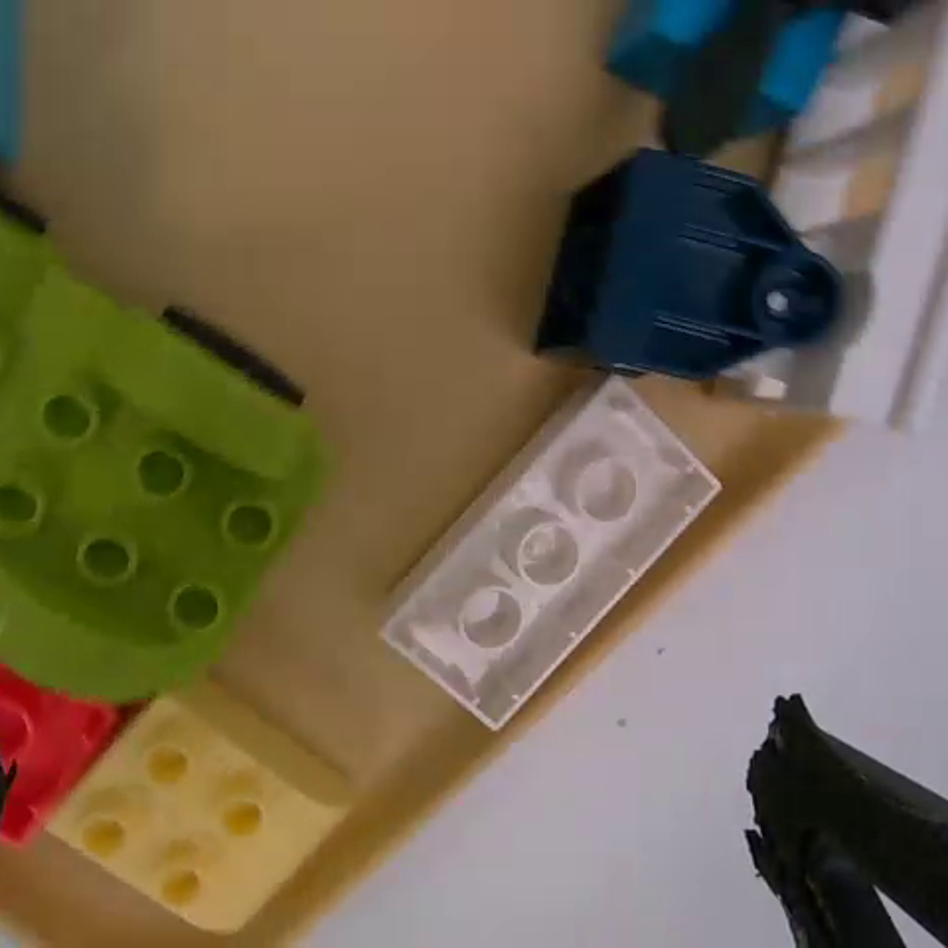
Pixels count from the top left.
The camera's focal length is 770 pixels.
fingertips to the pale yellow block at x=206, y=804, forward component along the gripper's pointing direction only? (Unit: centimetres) 2.9
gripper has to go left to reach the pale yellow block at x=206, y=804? Yes.
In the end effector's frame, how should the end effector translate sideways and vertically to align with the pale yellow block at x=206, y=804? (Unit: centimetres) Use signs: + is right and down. (-3.0, 4.1)
